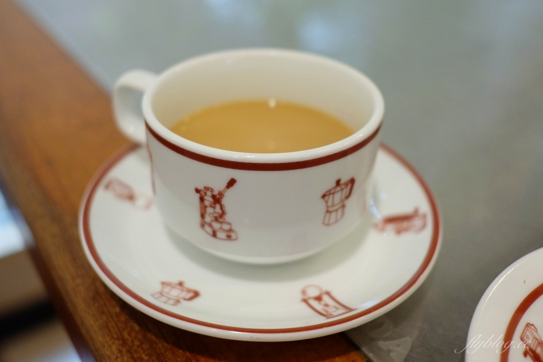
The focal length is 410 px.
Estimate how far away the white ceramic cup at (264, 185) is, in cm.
16.9
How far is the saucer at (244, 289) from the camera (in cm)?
18.1
